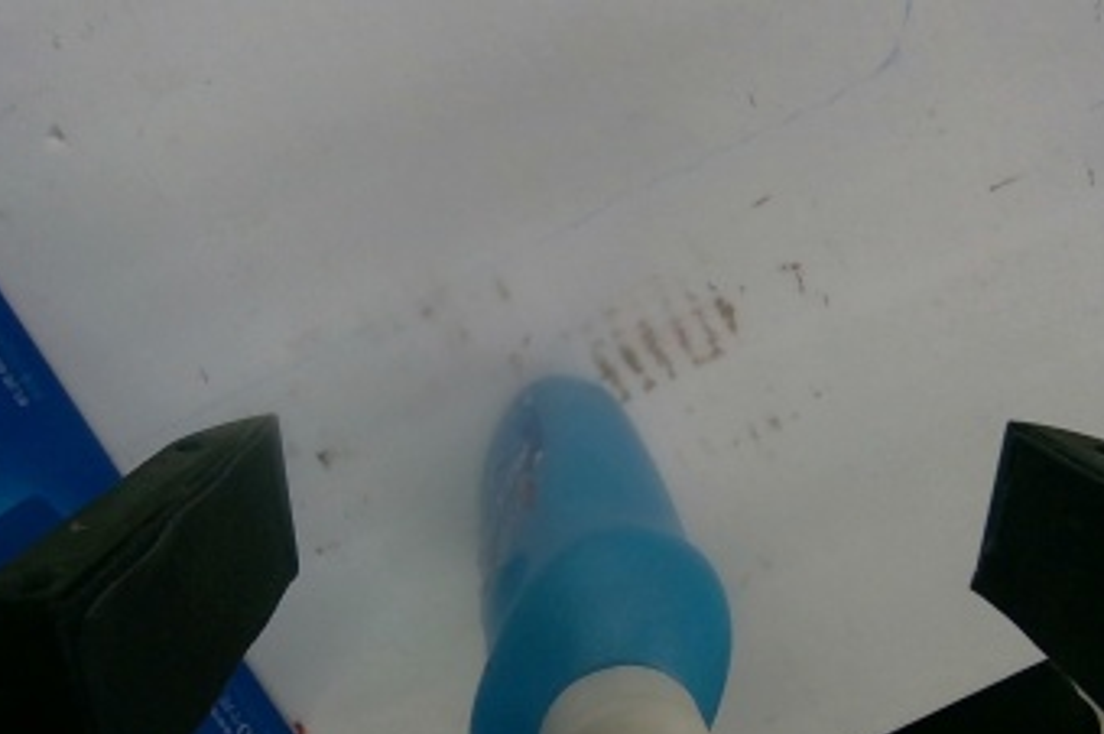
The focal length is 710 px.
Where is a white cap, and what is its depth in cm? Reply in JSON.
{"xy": [625, 732], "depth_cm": 12.0}
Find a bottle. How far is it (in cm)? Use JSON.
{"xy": [602, 592], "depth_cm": 14.5}
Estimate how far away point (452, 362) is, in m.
0.293
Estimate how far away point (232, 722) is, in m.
0.286
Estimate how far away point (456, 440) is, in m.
0.301
